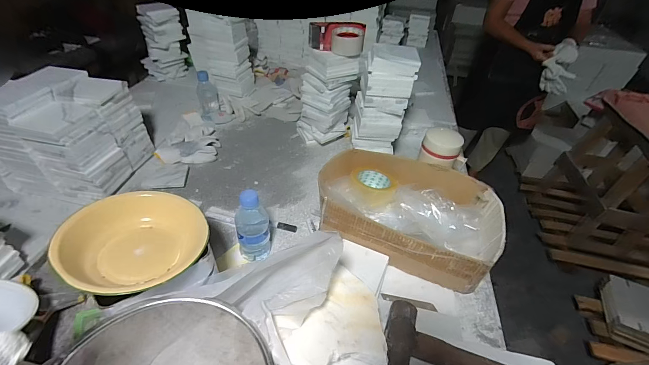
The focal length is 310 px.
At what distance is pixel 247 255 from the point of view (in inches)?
24.91

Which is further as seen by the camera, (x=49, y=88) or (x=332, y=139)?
(x=332, y=139)

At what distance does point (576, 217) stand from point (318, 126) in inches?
61.35

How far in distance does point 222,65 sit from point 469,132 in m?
1.335

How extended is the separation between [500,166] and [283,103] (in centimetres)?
172.7

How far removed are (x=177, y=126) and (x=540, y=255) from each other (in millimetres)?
1897

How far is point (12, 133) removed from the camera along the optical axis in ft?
1.932

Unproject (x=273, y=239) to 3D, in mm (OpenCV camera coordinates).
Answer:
(-110, 123, 669)

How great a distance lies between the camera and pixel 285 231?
68.1cm

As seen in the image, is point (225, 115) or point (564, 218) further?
point (564, 218)

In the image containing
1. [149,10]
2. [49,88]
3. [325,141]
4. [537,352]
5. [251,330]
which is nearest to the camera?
[251,330]

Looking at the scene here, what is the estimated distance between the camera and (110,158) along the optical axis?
0.684m

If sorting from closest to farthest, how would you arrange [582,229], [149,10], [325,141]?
[325,141] → [149,10] → [582,229]

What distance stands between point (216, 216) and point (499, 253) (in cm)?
57.5

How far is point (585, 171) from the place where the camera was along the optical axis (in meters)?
1.789

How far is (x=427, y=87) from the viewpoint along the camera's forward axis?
1.206 m

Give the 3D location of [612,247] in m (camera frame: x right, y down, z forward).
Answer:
(1.434, 0.322, 1.536)

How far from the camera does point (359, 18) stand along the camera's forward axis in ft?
3.855

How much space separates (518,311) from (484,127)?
0.981 meters

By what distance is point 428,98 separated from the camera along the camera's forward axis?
3.796 ft

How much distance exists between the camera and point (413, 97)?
1.138 meters

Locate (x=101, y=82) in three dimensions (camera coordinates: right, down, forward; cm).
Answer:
(-50.2, -22.5, 69.5)
